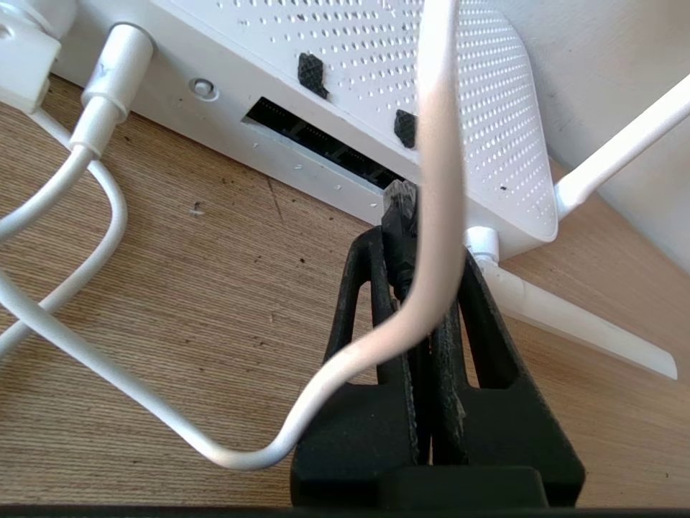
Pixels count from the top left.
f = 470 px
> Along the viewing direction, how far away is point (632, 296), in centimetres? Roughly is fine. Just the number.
30
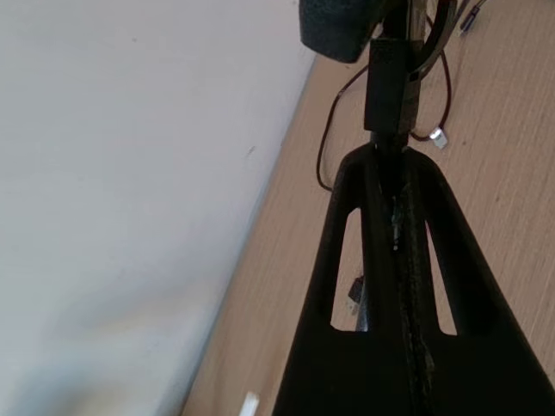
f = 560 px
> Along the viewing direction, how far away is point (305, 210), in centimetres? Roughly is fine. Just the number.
55
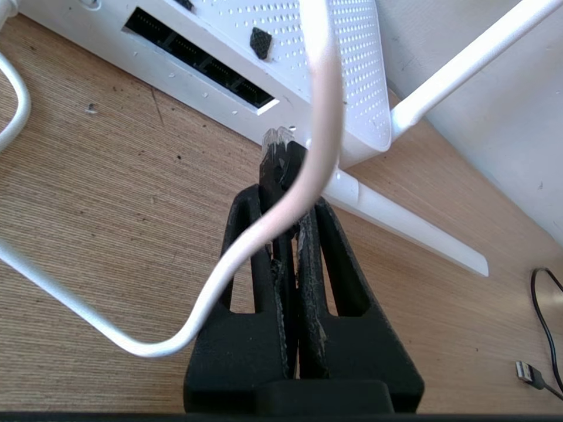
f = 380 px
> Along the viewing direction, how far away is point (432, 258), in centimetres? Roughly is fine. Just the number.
28
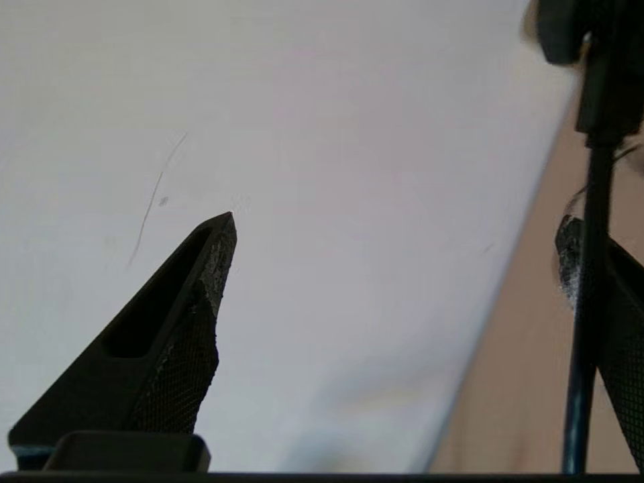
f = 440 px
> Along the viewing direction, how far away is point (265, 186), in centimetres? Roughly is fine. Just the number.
44
